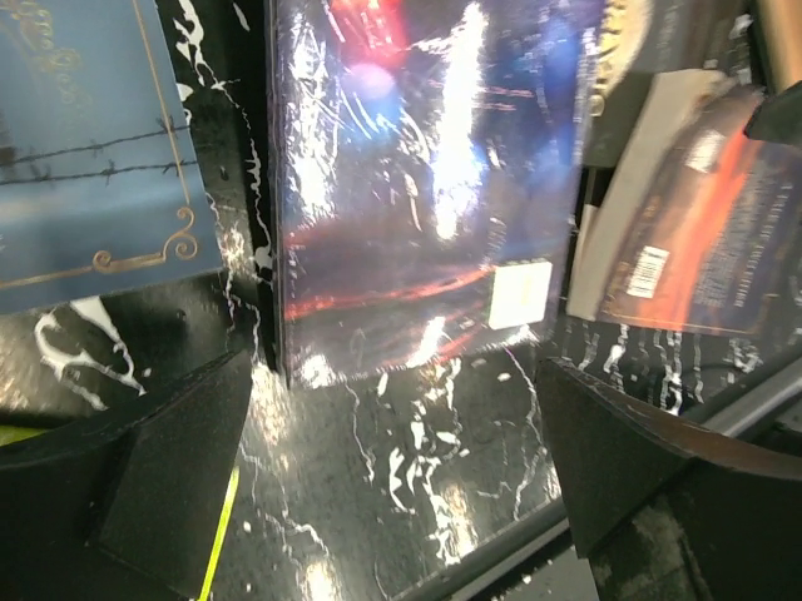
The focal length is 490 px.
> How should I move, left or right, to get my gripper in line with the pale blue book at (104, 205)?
Left
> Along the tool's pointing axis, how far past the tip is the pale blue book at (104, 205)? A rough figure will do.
Around 4 cm
